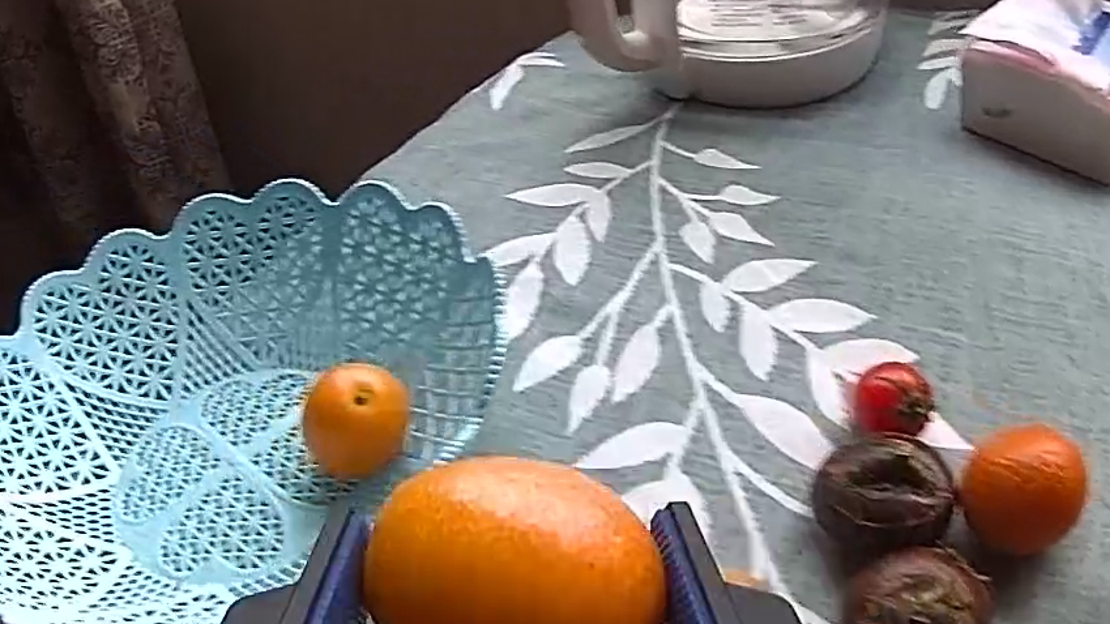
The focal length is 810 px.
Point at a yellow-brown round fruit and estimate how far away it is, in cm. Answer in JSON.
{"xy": [513, 580], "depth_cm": 9.6}
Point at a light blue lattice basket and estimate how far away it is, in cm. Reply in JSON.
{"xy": [128, 481], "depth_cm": 27.9}
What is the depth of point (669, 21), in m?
0.40
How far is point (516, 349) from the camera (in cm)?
30.2
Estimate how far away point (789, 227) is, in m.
0.32
